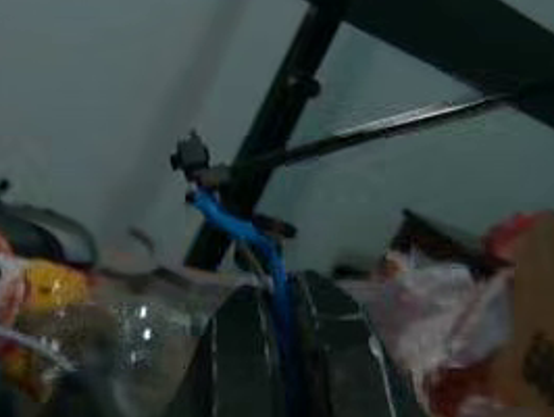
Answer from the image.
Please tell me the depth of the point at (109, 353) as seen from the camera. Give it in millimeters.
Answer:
391 millimeters.
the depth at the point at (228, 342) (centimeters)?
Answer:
9.1 centimeters.
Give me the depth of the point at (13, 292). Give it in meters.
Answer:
0.403 meters.
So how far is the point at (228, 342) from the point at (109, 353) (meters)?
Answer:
0.313 meters.
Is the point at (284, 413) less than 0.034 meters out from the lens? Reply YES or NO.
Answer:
NO.
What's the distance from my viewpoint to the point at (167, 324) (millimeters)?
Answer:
417 millimeters.
